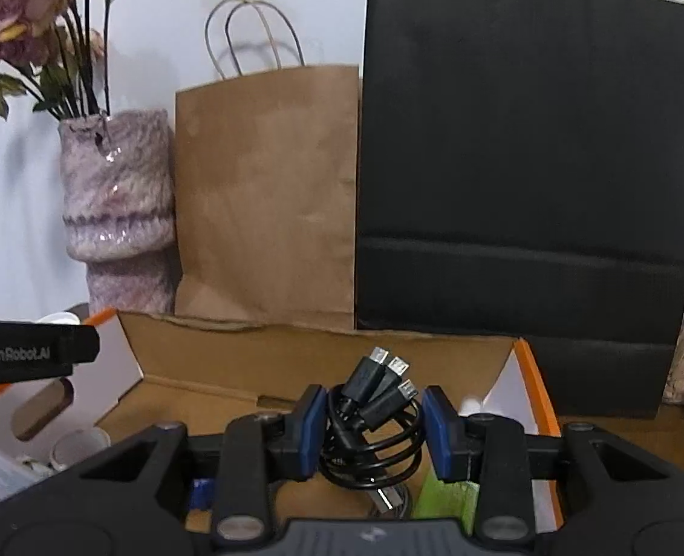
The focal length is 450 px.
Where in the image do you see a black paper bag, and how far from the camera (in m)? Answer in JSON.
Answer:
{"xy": [525, 168], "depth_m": 0.280}

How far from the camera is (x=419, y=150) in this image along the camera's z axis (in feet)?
0.986

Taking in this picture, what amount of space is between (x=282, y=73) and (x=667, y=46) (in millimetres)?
314

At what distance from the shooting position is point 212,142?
0.412 meters

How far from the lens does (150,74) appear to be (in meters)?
0.467

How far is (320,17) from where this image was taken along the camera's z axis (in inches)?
15.52

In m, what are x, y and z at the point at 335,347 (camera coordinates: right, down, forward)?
(-0.005, 0.049, 0.316)

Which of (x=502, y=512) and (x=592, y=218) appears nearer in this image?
(x=502, y=512)

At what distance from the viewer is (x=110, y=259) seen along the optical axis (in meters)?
0.407

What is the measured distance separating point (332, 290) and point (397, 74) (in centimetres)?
18.7

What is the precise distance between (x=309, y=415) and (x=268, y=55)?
16.39 inches

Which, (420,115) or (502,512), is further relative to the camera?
(420,115)

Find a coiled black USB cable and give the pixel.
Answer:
(374, 428)

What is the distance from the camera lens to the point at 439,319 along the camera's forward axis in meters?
0.325

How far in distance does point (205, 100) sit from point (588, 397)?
0.436 metres

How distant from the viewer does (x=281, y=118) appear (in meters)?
0.376

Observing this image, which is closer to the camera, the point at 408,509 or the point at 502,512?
the point at 502,512

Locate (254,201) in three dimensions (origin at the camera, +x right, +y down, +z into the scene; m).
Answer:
(-0.079, -0.069, 0.396)

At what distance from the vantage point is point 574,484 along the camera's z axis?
7.0cm
